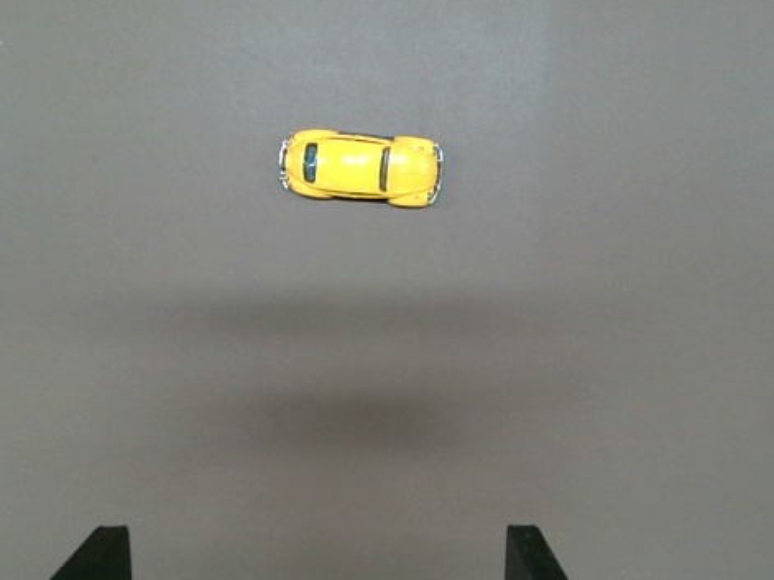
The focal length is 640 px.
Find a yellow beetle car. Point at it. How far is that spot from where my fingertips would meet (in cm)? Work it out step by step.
Where the fingertips would meet: pixel (320, 538), depth ~ 16.4 cm
Yellow beetle car: pixel (324, 163), depth ~ 42.7 cm
Forward = object depth - fingertip depth = 42.7 - 16.4 = 26.3 cm
Right of the fingertips ~ -1.3 cm
Down from the fingertips ~ -15.2 cm
Distance = sqrt(forward**2 + right**2 + down**2) = sqrt(26.3**2 + (-1.3)**2 + (-15.2)**2) = 30.4 cm
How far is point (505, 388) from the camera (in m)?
0.487
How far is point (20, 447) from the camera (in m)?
0.500
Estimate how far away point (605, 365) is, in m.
0.483
